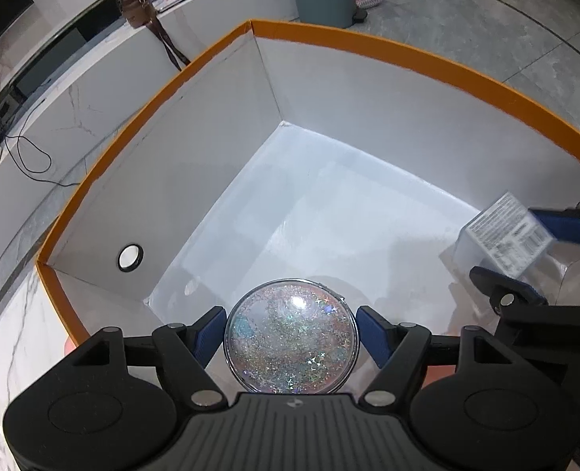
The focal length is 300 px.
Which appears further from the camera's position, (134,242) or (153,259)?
(153,259)

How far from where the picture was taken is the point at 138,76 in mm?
910

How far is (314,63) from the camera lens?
0.587 feet

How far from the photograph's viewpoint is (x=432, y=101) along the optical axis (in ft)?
0.490

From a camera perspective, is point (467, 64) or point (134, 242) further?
point (467, 64)

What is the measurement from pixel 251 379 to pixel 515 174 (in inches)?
7.69

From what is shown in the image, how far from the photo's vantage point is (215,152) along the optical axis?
0.213 metres

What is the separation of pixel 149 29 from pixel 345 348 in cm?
117.1

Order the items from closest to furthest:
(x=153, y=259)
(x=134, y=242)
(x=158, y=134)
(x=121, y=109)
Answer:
(x=158, y=134) < (x=134, y=242) < (x=153, y=259) < (x=121, y=109)

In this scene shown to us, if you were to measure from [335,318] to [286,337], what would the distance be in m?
0.025

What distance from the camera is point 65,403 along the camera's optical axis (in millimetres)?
45

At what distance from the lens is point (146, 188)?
0.174 meters

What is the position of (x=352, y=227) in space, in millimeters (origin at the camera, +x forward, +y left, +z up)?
(215, -46, 6)

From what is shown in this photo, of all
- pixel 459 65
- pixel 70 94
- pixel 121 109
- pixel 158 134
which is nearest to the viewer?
pixel 459 65

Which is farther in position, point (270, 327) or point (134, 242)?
point (134, 242)

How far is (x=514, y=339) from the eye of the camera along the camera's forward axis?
0.271 ft

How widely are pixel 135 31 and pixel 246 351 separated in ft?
3.805

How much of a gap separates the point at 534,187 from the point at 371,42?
13.6cm

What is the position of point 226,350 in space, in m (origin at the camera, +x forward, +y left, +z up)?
(0.132, 0.030, -0.054)

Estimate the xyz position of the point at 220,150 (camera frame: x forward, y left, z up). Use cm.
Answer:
(21.8, 5.3, 6.5)

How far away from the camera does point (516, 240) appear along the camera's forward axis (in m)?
0.122

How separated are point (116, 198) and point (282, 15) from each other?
128.0 centimetres

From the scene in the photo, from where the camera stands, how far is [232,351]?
0.430 ft
